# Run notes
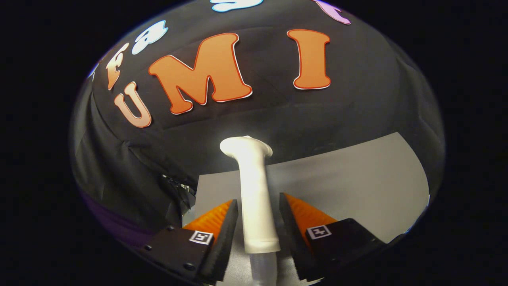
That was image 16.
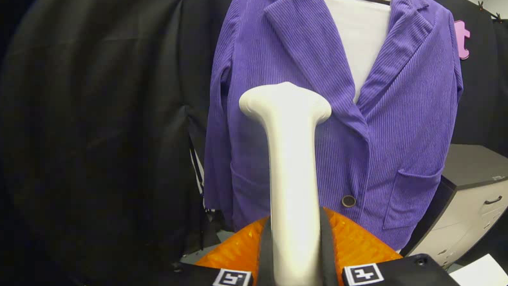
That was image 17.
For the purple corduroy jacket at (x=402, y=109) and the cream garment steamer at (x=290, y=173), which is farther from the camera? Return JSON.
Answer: {"estimate": "purple corduroy jacket"}
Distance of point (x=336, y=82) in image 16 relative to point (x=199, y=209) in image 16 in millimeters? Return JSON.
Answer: {"estimate_mm": 643}
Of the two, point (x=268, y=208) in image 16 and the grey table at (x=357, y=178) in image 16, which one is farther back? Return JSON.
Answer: {"estimate": "grey table at (x=357, y=178) in image 16"}
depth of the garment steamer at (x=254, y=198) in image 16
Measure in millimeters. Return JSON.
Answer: {"estimate_mm": 131}
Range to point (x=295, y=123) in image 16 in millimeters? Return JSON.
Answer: {"estimate_mm": 564}
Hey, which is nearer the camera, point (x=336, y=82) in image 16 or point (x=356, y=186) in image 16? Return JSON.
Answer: {"estimate": "point (x=356, y=186) in image 16"}
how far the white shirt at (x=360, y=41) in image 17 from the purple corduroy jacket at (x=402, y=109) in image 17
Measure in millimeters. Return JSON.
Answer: {"estimate_mm": 133}
